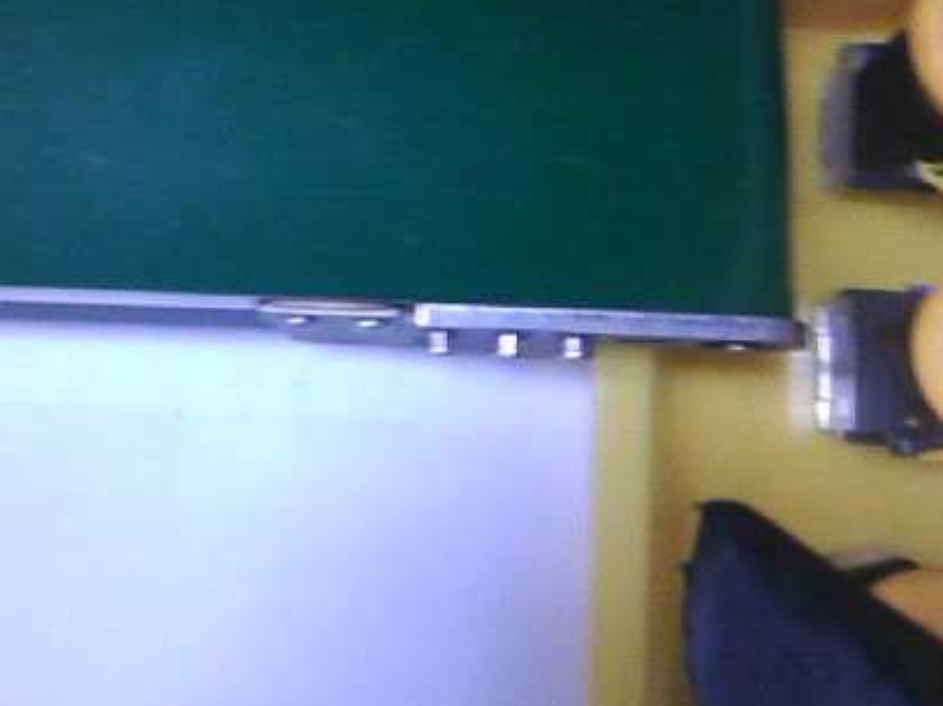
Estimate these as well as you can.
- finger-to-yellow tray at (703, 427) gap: 205 millimetres
